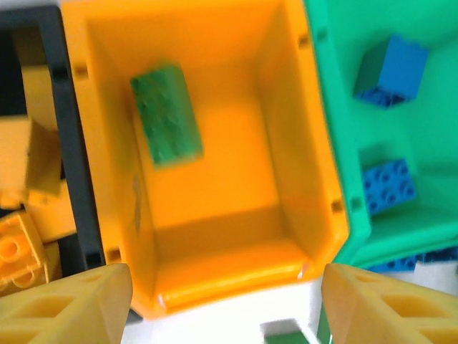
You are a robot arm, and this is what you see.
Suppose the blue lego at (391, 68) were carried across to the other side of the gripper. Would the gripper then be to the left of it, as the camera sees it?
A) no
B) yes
A
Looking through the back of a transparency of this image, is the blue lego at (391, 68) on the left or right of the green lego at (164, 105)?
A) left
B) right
A
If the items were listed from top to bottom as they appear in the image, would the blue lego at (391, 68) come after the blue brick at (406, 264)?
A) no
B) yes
A
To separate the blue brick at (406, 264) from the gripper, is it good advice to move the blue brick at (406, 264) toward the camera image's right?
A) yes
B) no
A
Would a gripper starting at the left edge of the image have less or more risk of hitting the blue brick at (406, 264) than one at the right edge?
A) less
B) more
A
